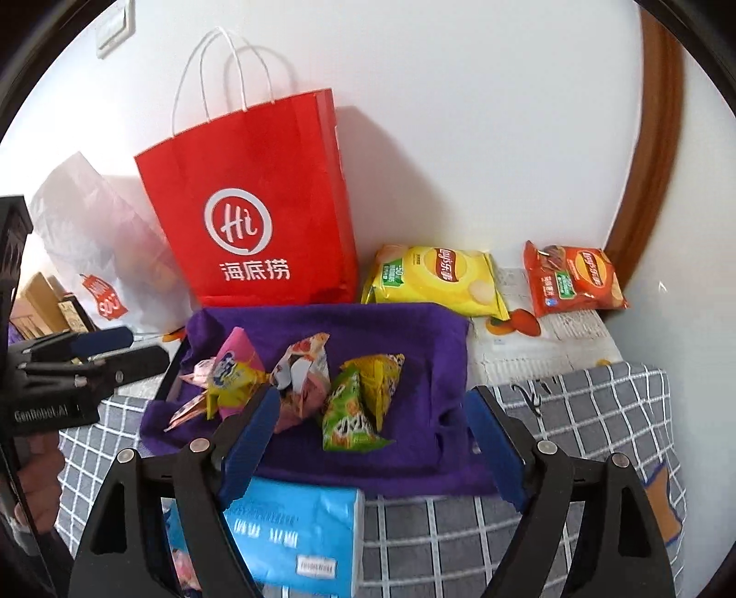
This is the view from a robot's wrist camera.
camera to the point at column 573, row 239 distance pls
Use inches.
15.1 in
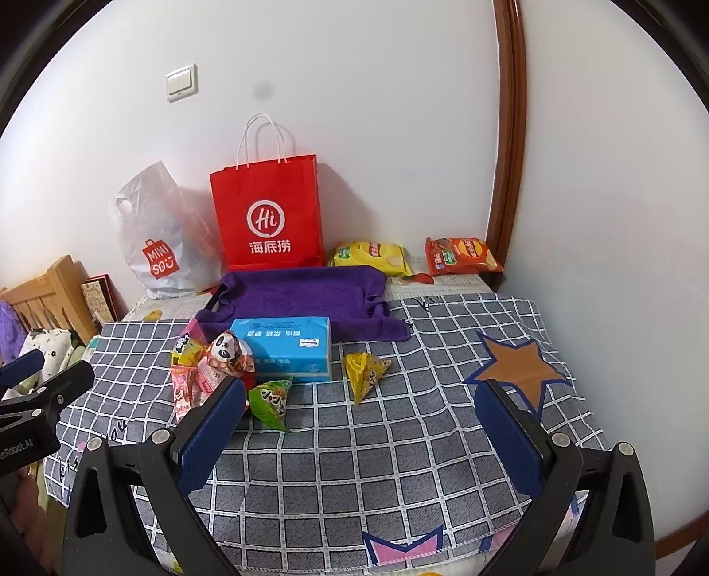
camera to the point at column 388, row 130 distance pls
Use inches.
21.1 in
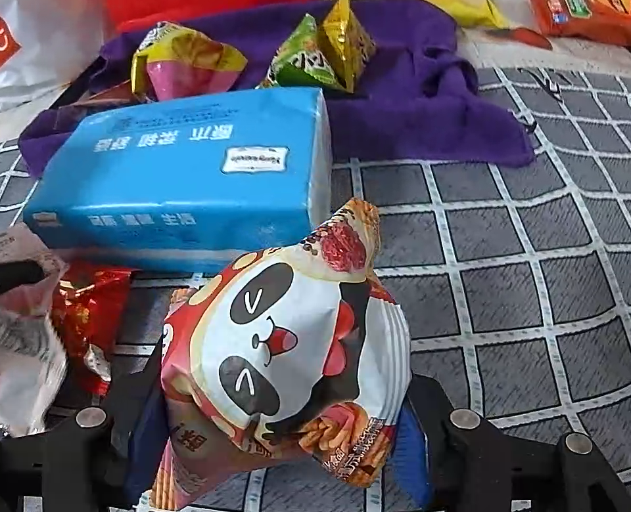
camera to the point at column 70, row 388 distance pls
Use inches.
6.5 in
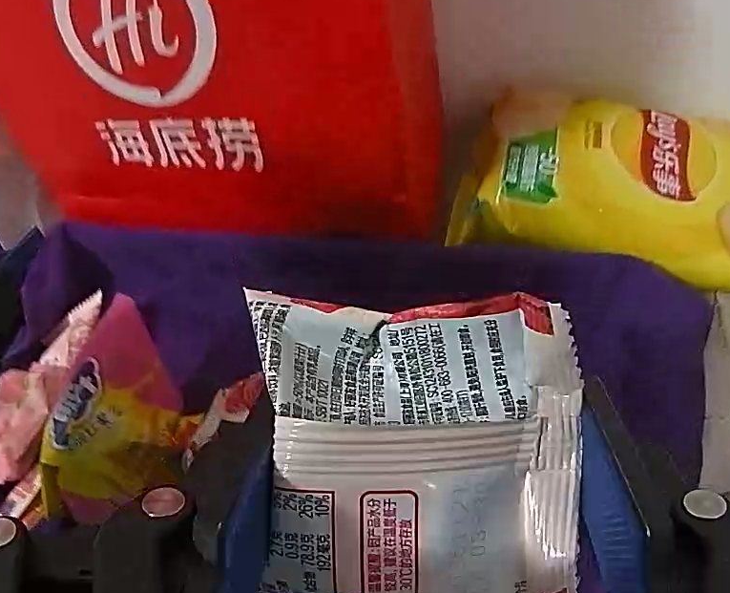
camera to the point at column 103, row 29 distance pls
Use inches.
8.5 in
